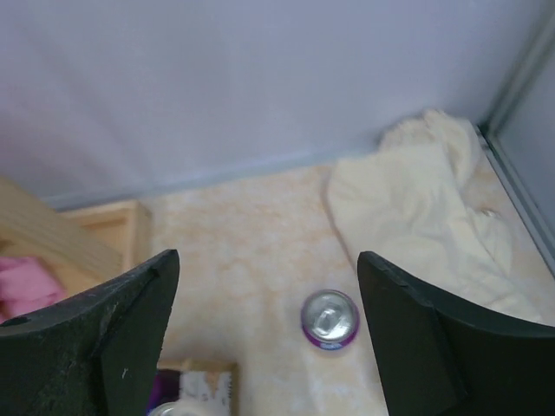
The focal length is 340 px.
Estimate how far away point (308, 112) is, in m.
0.54
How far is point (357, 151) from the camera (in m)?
0.61
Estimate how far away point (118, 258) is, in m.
0.49
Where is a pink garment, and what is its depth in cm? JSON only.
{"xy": [29, 289], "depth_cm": 52.6}
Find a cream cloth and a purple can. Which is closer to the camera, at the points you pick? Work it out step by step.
Cream cloth: at (397, 207), depth: about 47.5 cm
Purple can: at (330, 320), depth: about 35.7 cm
Compare the depths: 35.7 < 47.5
Closer to the camera: purple can
